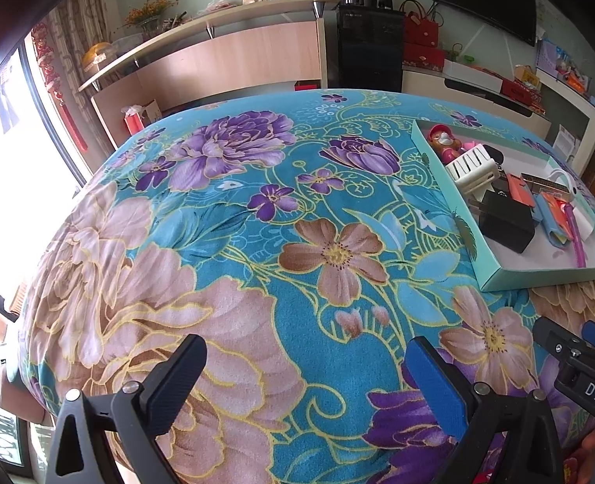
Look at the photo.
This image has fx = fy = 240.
### Please report the distance between the lens and pixel (234, 66). In millimeters, please.
1146

### Tell me how far into the scene pixel (455, 313) sits, measured from the camera. In millimeters, please.
131

### For this image, determine the depth of pixel (130, 304). In millimeters, please.
163

### Depth check: is pixel (101, 210) in front of pixel (176, 291) from the camera's point of view? Write 1 for yes and 0 for no.
0

### Tell me how far into the scene pixel (179, 330) sits, measured from the camera. In millimeters, please.
146

### Pixel (218, 143) — depth, in millimeters?
312

### Roughly how far is pixel (218, 143) from pixel (179, 330) in the actual scene, in millimeters?
264

